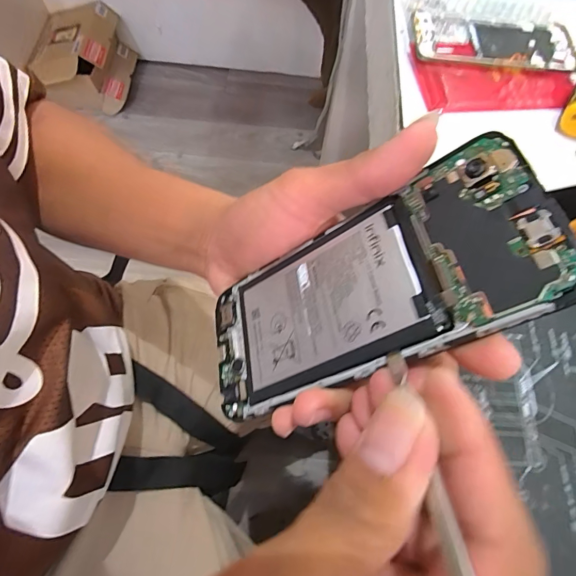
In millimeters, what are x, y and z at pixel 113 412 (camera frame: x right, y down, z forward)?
(-138, 99, 311)

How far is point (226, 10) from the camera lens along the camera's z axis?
4.204 feet

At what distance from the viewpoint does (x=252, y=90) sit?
1.470 meters

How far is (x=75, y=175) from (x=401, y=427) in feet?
0.922

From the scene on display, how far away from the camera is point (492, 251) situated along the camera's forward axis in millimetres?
134

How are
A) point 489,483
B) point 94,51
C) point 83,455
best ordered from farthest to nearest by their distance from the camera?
point 94,51 > point 83,455 > point 489,483

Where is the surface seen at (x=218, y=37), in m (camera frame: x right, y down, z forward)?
(-0.243, -0.878, 1.369)

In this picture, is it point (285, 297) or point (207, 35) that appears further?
point (207, 35)

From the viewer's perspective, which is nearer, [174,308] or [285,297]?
[285,297]

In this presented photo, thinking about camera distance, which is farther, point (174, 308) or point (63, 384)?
point (174, 308)

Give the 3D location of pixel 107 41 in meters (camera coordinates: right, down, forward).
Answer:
(-0.598, -0.817, 1.303)

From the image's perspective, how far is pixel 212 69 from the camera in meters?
1.472

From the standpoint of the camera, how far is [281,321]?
0.610 feet

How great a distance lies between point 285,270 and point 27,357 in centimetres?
15.8

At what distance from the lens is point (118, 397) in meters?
0.322

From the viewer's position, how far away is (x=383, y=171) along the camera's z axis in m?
0.156

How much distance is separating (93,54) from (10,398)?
140.7 cm

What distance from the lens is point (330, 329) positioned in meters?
0.165

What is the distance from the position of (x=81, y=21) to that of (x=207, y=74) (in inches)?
16.52

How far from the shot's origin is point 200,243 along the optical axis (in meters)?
0.236

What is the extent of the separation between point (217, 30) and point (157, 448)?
1.419m

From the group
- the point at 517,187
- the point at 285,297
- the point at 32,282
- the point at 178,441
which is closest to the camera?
the point at 517,187

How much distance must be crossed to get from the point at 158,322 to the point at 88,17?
1334mm
